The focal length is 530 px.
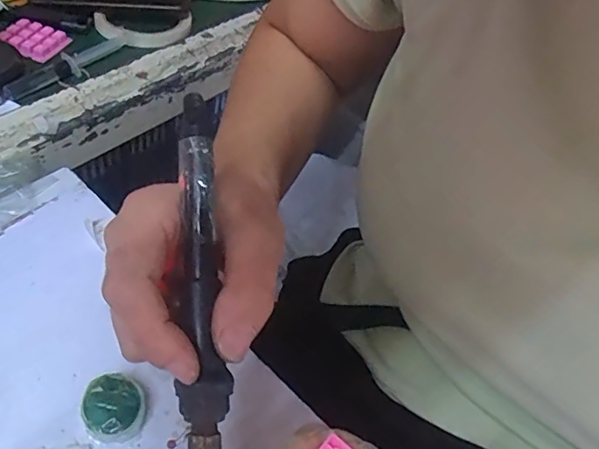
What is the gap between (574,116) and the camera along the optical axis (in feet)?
0.70

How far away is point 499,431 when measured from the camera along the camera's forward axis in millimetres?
346

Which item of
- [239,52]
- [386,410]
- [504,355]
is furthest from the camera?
[239,52]

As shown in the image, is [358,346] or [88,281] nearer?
[88,281]

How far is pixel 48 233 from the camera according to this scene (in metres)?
0.34

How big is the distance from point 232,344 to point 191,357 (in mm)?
17

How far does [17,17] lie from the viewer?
1.583 feet

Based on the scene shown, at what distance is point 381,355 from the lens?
0.38 m

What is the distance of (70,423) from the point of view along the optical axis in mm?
266

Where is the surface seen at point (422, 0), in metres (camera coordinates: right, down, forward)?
(0.056, -0.106, 0.261)

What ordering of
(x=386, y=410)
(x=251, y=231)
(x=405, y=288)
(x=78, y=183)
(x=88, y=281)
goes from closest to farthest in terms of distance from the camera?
(x=251, y=231) < (x=405, y=288) < (x=88, y=281) < (x=78, y=183) < (x=386, y=410)

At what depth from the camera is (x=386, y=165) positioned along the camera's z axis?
11.59 inches

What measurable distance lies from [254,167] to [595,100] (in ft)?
0.49

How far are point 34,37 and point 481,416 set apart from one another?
48.3 cm

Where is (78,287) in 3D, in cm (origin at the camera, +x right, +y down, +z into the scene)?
(-14.4, 4.1, 32.2)

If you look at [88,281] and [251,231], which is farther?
[88,281]

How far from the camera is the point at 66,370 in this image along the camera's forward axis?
0.28 meters

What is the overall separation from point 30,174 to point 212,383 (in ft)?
0.82

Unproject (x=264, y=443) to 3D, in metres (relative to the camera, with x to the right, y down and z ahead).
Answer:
(-0.021, 0.119, 0.289)

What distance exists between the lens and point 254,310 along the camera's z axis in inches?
7.95

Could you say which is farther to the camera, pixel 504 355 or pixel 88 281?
pixel 88 281

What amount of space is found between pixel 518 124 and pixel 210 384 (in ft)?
0.52

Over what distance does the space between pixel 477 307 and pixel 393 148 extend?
3.56 inches
